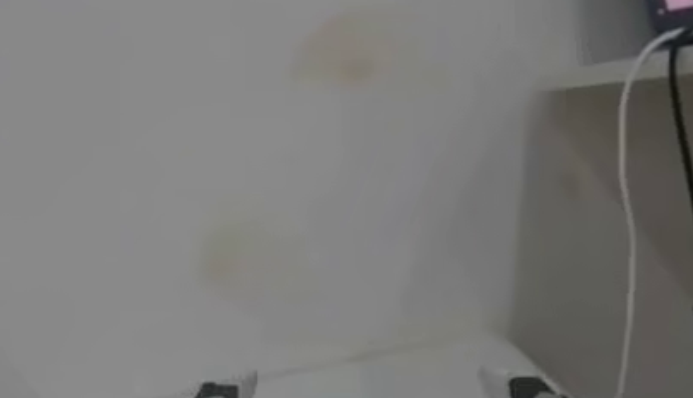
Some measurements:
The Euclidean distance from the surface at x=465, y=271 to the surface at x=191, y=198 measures 302 mm.
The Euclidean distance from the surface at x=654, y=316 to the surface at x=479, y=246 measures 231 mm.
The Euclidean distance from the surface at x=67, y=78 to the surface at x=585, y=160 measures 536 mm.
